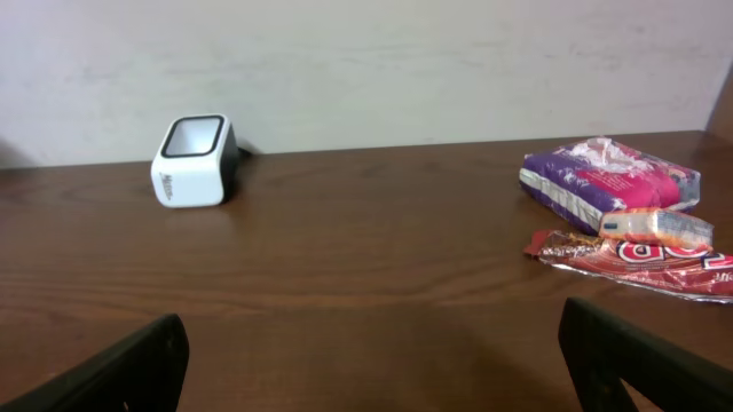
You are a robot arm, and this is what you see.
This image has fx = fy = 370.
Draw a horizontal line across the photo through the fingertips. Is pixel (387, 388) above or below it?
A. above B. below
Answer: B.
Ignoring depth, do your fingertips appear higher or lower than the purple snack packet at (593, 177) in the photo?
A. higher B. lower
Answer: B.
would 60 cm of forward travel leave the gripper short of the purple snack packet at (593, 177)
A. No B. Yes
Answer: A.
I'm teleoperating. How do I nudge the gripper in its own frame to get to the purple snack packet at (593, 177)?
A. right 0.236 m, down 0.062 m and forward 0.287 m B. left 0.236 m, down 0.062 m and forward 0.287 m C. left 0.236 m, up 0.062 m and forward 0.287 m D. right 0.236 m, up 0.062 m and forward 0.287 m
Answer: A.
